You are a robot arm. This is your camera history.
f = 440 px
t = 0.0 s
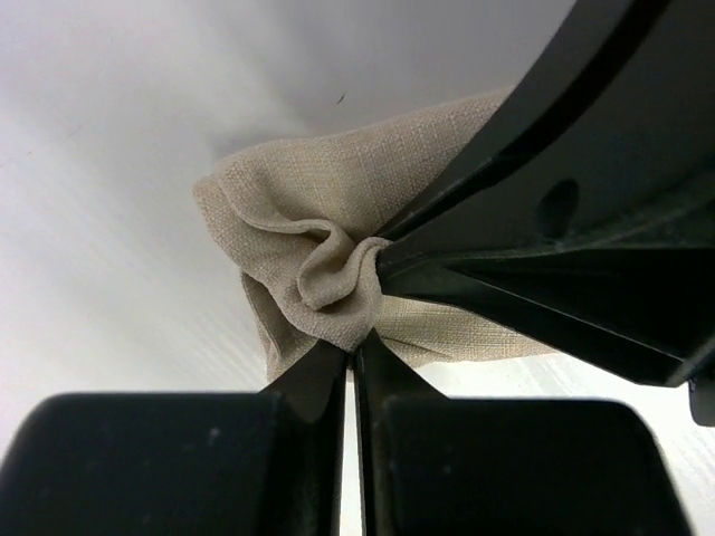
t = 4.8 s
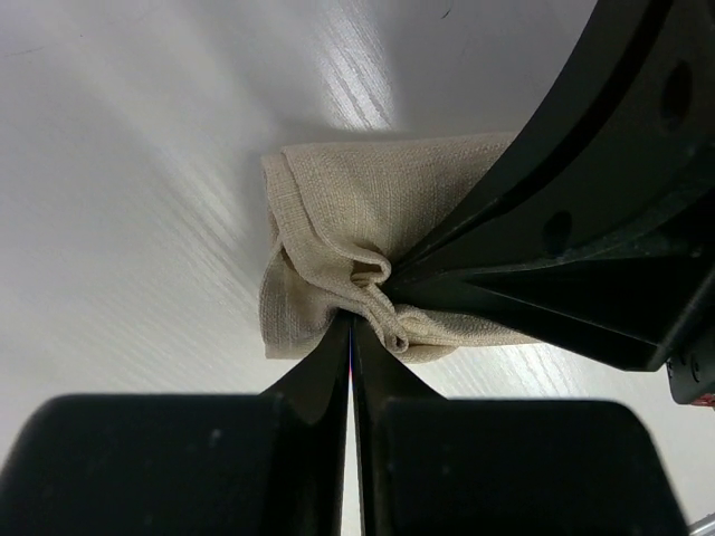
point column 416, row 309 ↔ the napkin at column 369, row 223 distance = 3.4 centimetres
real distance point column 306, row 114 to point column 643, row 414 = 22.8 centimetres
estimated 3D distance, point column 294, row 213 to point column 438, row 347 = 7.4 centimetres
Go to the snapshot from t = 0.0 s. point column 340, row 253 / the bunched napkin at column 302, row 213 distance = 1.6 centimetres
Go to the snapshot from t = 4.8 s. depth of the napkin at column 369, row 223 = 13.1 centimetres
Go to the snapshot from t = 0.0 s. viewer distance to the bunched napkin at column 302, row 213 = 12.5 centimetres
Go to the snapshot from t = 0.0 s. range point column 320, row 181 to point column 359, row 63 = 3.5 centimetres
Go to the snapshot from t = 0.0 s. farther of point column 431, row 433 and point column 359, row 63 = point column 359, row 63
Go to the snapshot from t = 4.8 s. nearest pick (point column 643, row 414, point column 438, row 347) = point column 438, row 347
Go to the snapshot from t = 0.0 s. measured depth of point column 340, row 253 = 12.4 centimetres
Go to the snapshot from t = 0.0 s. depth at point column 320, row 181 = 12.0 centimetres
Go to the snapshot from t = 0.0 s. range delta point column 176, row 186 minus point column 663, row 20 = 9.7 centimetres
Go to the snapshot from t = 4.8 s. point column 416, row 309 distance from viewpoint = 14.5 centimetres
